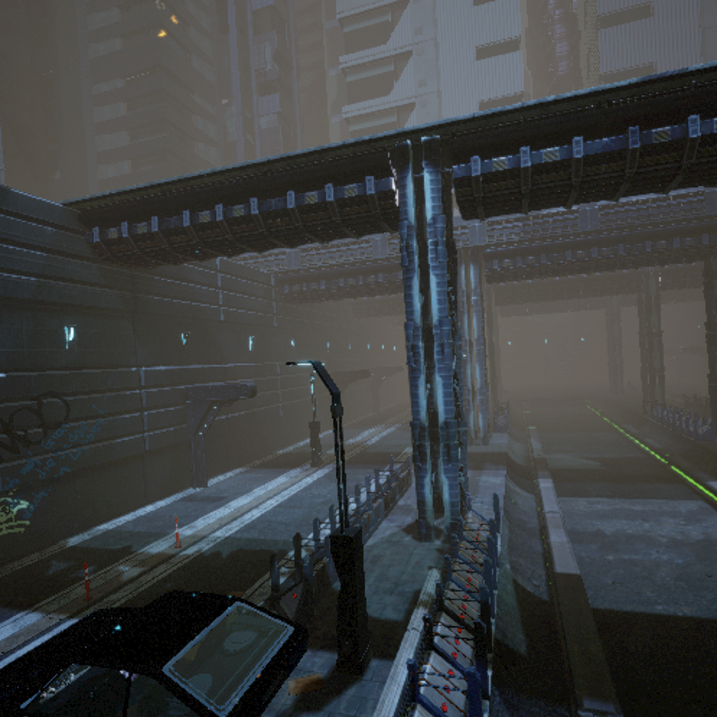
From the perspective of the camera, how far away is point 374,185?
46.3 feet

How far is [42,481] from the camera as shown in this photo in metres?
15.9

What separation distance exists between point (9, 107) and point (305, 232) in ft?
144

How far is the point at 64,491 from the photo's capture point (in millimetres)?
16597

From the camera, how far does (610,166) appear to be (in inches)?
486

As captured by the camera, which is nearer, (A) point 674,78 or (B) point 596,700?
(B) point 596,700

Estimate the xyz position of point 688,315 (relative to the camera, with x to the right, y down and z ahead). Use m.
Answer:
(47.01, -6.06, 64.29)

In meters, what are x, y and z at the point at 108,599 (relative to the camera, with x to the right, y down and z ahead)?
(-6.29, 6.11, 11.73)

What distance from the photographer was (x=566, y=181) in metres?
12.9

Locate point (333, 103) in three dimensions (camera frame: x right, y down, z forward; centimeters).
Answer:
(-306, -3298, 6078)

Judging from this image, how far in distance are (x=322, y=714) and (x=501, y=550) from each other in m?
7.56

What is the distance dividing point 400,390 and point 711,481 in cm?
4631

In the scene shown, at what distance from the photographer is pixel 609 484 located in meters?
22.0

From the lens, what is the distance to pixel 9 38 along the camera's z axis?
43.9m

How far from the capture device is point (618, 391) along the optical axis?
51.8 meters

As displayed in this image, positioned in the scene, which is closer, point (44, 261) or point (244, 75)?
point (44, 261)

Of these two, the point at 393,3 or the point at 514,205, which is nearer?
the point at 514,205

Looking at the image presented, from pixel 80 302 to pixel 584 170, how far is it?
17511 millimetres

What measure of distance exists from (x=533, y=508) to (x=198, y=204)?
57.6ft

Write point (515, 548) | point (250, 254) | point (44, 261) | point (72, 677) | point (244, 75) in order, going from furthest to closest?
1. point (244, 75)
2. point (250, 254)
3. point (44, 261)
4. point (515, 548)
5. point (72, 677)

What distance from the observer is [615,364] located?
51.9 m

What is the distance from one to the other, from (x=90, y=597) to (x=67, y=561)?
338 cm

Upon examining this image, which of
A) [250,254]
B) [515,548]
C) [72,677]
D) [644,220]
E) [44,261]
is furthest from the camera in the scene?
[250,254]
